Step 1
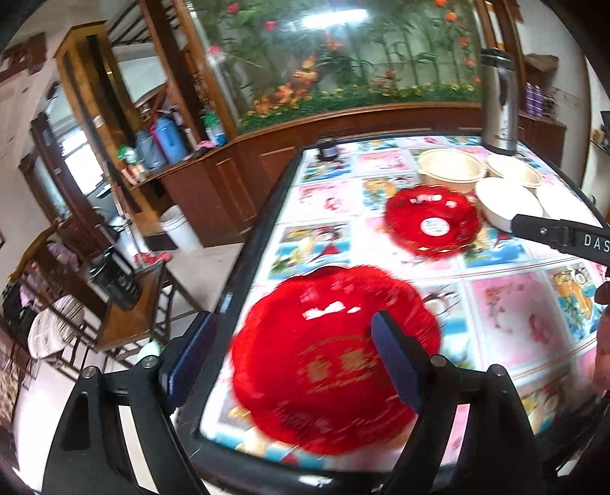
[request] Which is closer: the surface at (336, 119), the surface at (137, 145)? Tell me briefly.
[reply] Looks like the surface at (336, 119).
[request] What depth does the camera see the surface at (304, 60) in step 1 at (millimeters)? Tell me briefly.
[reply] Somewhere near 1005 millimetres.
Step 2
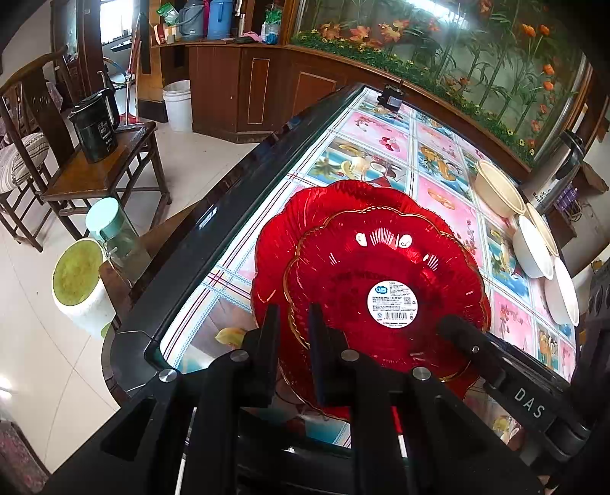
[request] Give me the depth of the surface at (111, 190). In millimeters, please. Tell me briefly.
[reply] The surface at (111, 190) sits about 548 millimetres away.
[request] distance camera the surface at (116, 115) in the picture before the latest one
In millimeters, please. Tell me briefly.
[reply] The surface at (116, 115) in the picture before the latest one sits about 1321 millimetres away.
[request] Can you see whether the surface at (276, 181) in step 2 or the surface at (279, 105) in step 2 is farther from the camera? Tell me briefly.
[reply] The surface at (279, 105) in step 2 is farther.
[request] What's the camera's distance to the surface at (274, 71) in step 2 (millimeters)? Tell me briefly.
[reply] About 1121 millimetres from the camera.
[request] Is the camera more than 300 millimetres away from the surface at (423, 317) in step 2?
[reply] no
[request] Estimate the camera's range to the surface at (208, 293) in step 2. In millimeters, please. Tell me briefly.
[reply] It's 167 millimetres away.
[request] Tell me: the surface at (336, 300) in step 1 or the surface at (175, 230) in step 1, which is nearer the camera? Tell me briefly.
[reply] The surface at (336, 300) in step 1 is the nearer one.
